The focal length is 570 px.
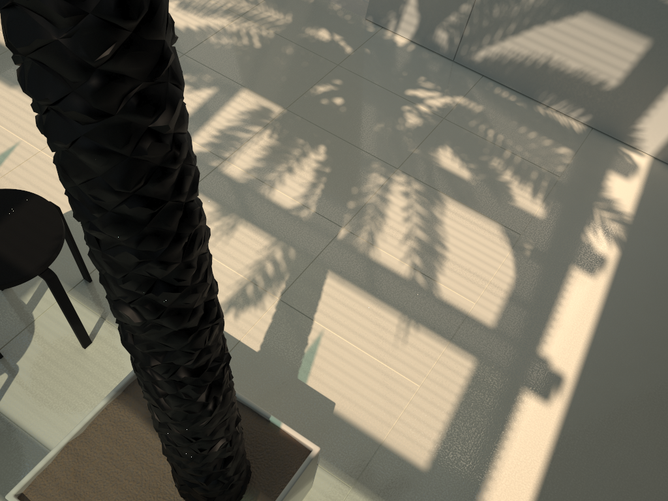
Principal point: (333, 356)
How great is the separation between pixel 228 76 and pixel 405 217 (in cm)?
214

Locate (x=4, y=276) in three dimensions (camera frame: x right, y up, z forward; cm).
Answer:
(-167, 40, 289)

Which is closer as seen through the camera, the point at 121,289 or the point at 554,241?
the point at 121,289

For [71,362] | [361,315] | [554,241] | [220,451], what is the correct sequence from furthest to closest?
[554,241]
[361,315]
[71,362]
[220,451]

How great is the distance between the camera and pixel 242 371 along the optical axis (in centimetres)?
362

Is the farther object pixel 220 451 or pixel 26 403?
pixel 26 403

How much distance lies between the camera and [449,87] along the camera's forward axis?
528 centimetres

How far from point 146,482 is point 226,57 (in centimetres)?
419

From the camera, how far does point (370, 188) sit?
4.54m

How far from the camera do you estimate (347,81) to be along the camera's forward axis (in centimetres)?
517

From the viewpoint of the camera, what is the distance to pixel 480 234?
14.5ft

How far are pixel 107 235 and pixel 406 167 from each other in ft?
13.1

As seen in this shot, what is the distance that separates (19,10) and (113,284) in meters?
0.54

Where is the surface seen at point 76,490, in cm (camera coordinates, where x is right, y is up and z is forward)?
(-116, -60, 256)

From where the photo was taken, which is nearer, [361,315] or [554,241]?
[361,315]

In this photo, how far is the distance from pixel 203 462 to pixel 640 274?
12.5 feet

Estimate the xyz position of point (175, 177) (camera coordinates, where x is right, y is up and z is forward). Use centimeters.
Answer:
(-28, 32, 100)

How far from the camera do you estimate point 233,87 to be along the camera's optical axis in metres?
4.97

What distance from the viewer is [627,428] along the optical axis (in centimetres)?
369

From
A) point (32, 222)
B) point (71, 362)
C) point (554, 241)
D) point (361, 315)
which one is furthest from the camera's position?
point (554, 241)

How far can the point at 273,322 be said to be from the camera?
3821mm

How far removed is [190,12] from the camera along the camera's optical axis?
546cm

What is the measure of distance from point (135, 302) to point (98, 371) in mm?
2532
